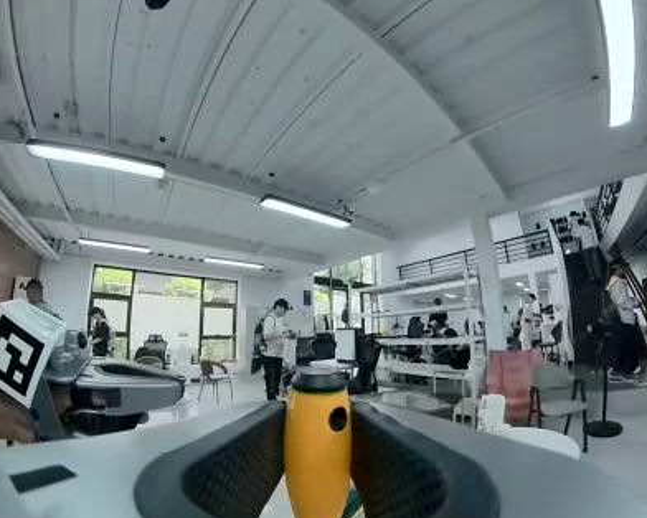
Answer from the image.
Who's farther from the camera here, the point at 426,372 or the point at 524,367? the point at 426,372
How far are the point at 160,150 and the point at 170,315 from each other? approximately 15 feet
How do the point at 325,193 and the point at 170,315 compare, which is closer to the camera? the point at 325,193
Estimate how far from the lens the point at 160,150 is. approximately 7 feet
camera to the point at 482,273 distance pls approximately 10 feet
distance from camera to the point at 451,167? approximately 9 feet
